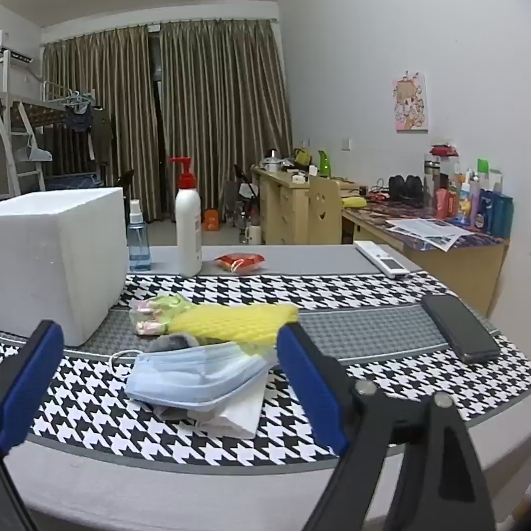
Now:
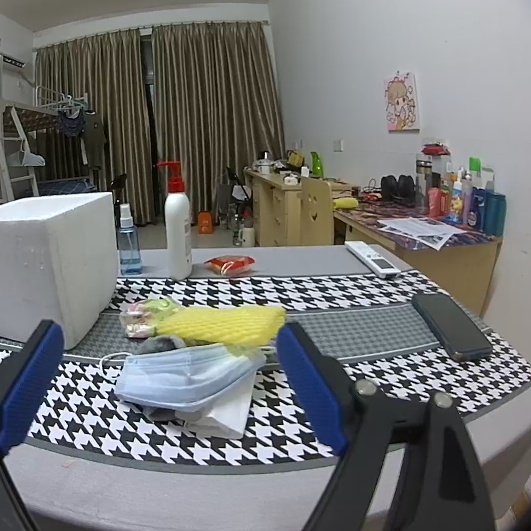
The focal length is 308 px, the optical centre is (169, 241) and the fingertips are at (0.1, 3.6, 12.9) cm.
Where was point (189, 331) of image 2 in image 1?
[201, 329]
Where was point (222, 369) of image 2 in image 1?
[236, 368]
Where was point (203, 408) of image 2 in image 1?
[216, 407]
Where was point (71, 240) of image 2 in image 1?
[82, 235]
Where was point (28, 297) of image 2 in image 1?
[37, 292]
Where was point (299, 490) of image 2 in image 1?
[309, 490]
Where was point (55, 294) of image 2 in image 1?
[65, 290]
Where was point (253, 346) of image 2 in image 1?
[267, 345]
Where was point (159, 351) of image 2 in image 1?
[172, 349]
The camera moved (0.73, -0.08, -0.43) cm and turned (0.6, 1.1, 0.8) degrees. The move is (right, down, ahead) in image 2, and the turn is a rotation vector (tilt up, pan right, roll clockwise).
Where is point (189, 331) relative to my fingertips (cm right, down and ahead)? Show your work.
Match in image 1: (201, 329)
Lens distortion: small
Without the rotation = (201, 329) rotated by (-0.6, -1.1, -0.8) degrees = (196, 332)
Shift in x = 196 - 189 = 7 px, too small to triangulate
Depth by eye ≈ 27.8 cm
Right of the camera ≈ 1.9 cm
Down from the camera ≈ 8.4 cm
From the fingertips = (right, down, depth) - fingertips = (1.9, 8.4, 27.8) - (0.1, 3.6, 12.9) = (1.8, 4.8, 14.9) cm
Between the fingers? no
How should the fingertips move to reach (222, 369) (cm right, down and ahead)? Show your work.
Match in image 1: (236, 368)
Lens distortion: too large to triangulate
Depth by eye ≈ 22.5 cm
Right of the camera ≈ 4.2 cm
Down from the camera ≈ 10.1 cm
From the fingertips = (right, down, depth) - fingertips = (4.2, 10.1, 22.5) - (0.1, 3.6, 12.9) = (4.1, 6.5, 9.6) cm
Between the fingers? no
